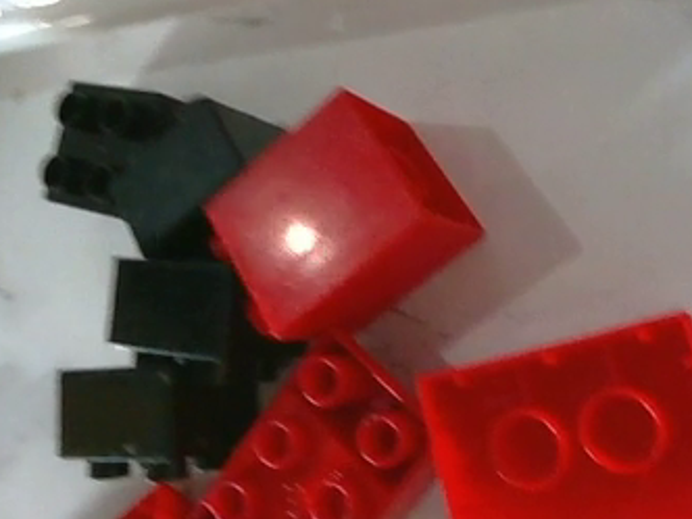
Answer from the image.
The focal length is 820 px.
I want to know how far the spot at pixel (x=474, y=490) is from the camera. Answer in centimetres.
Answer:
The camera is 14.4cm from the spot at pixel (x=474, y=490).
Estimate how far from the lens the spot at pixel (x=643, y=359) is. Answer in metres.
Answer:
The spot at pixel (x=643, y=359) sits about 0.134m away.
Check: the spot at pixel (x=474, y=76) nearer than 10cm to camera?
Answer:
No.
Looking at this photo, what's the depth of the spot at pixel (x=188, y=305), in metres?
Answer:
Around 0.165m.
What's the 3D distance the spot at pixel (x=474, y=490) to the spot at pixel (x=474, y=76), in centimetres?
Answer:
Estimated: 8.4cm.
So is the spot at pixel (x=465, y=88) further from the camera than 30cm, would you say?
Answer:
No.
